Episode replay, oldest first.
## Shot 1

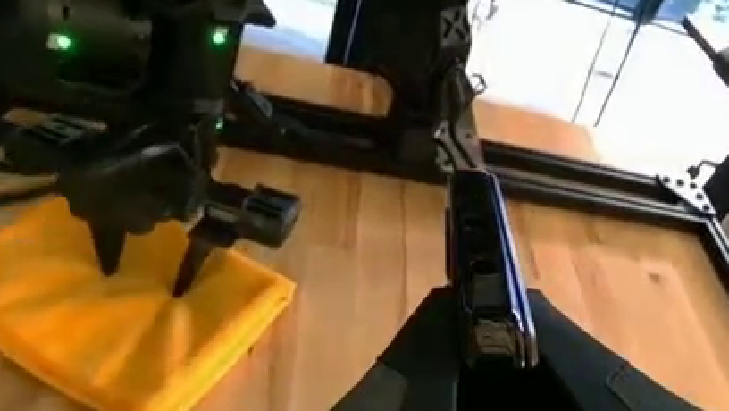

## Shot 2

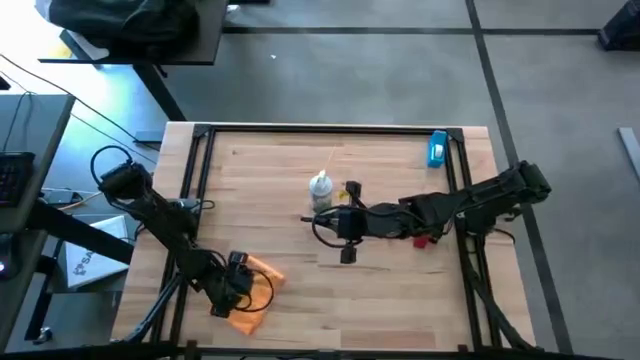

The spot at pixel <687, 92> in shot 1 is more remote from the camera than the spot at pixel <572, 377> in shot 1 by 286.8 centimetres.
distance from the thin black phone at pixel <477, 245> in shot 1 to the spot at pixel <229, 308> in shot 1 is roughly 35.4 centimetres
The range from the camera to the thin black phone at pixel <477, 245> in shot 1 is 10.3 centimetres.
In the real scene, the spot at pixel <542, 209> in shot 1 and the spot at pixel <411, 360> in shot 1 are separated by 57.9 centimetres, point to point.
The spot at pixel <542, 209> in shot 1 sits 62.2 centimetres from the camera.
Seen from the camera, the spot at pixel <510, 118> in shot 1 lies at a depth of 73.3 centimetres.
